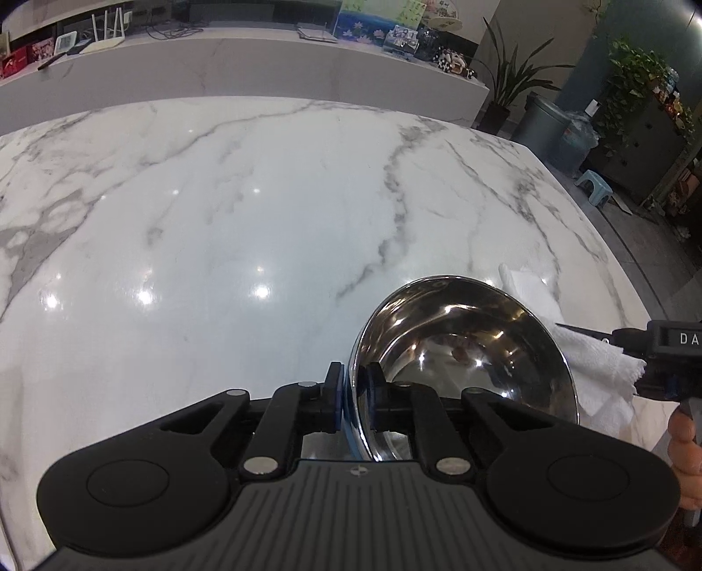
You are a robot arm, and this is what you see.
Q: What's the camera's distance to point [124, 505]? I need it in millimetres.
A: 39 mm
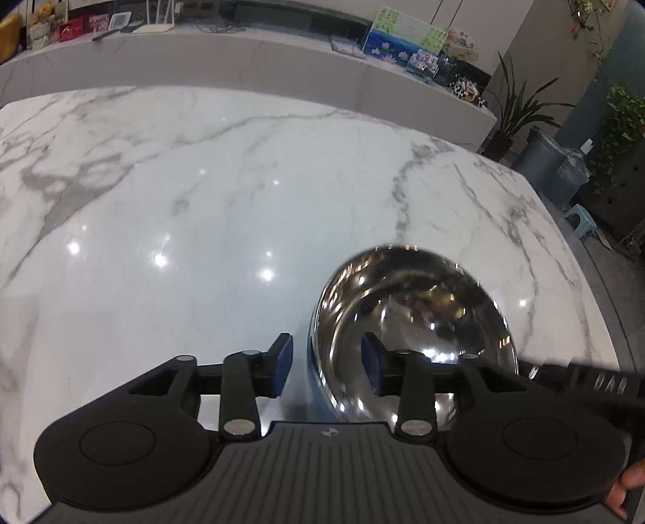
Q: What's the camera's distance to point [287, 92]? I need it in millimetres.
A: 1154 mm
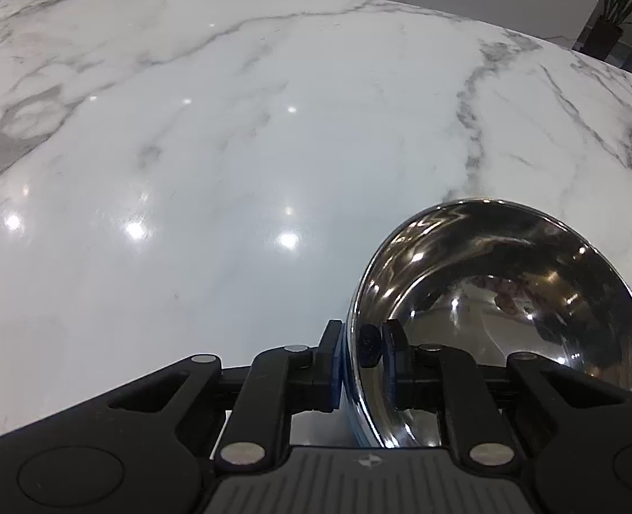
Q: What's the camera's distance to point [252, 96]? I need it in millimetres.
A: 274 mm
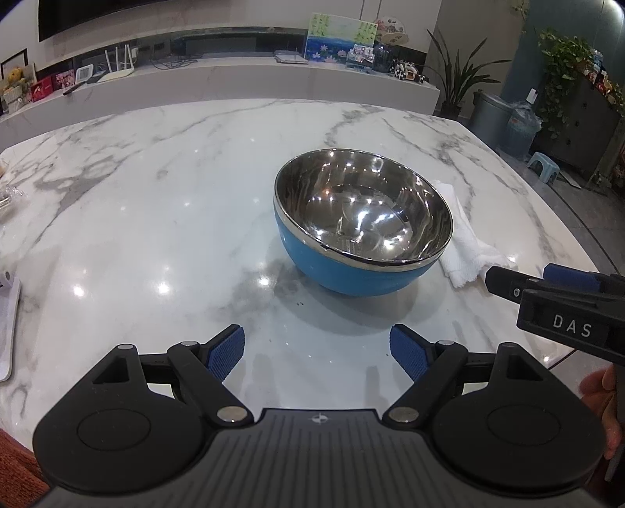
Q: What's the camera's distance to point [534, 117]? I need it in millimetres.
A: 1492 mm
